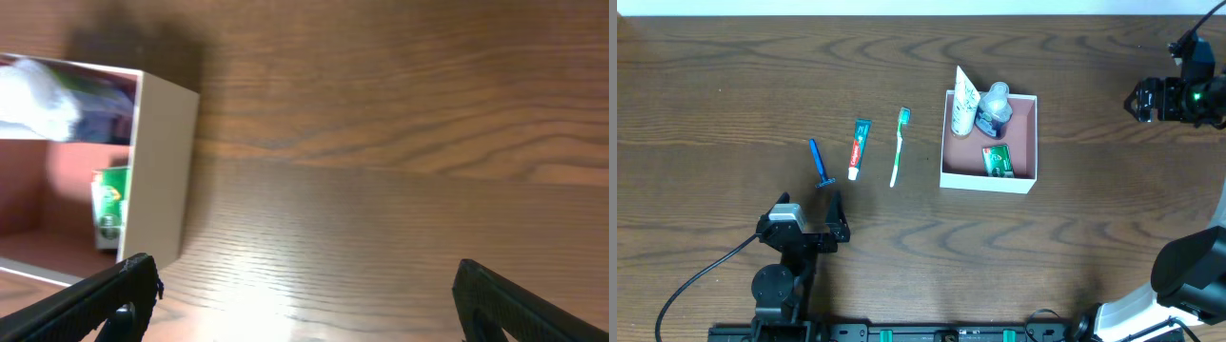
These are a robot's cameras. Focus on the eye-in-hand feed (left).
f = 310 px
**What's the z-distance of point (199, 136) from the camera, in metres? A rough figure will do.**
roughly 0.34 metres

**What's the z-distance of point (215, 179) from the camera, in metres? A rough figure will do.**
roughly 0.33 metres

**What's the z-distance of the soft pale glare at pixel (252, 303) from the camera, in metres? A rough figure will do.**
roughly 0.33 metres

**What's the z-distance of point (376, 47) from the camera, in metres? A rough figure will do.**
roughly 0.30 metres

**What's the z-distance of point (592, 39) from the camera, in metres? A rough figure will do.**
roughly 0.27 metres

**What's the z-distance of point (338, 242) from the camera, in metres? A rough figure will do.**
roughly 0.31 metres

